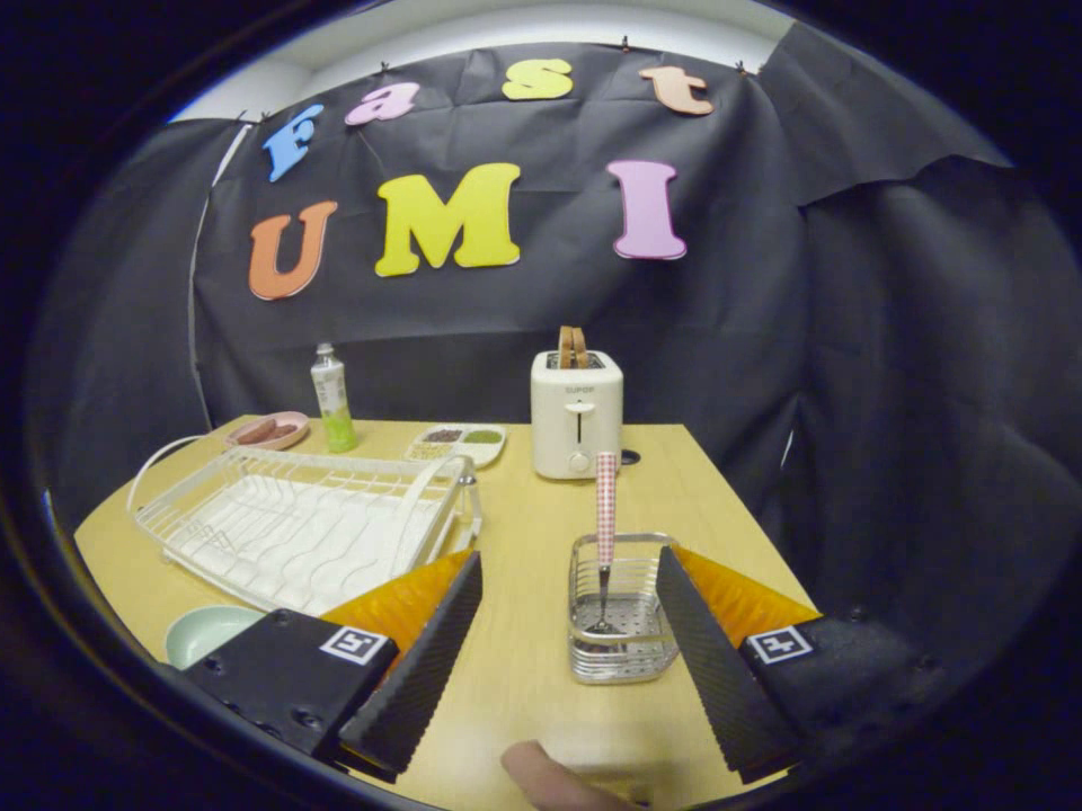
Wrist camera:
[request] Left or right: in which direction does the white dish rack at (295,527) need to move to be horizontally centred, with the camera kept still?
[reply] Right.
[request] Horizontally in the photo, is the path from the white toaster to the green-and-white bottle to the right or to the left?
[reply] Left.
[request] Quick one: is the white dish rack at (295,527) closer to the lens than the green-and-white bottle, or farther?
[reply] Closer.
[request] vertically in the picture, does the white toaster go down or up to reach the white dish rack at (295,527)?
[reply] Down.
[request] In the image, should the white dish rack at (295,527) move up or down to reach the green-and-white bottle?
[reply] Up.
